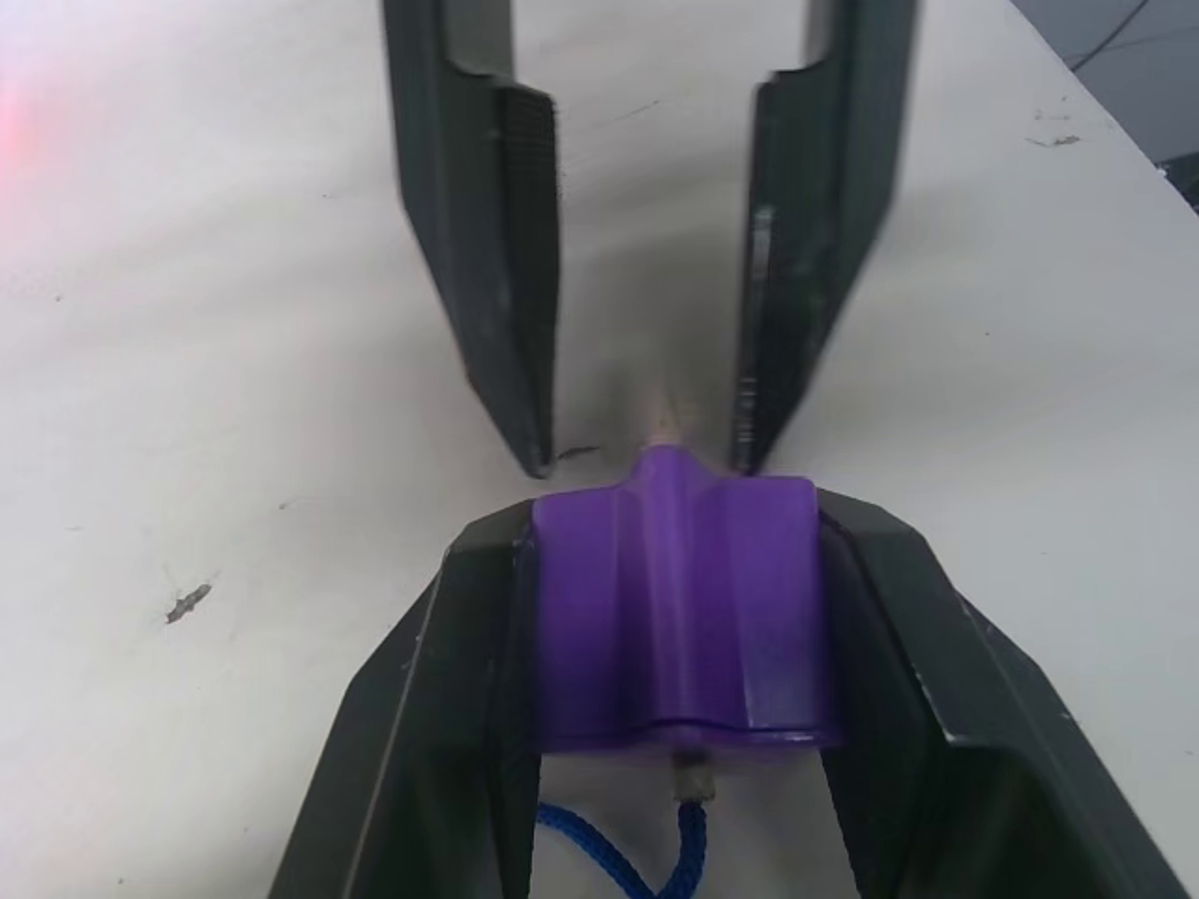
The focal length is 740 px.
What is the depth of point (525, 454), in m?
0.100
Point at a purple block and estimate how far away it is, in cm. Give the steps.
Pixel: (680, 617)
Edges: (680, 449), (688, 745)
Span in the image = sqrt((688 - 680)^2 + (745 - 449)^2) = 296 px
Physical span ≈ 3.0 cm
Distance = focal length * physical span / span in the image = 740 * 3.0 / 296 = 7.5 cm
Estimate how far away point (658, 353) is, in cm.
11.3
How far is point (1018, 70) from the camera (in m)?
0.134
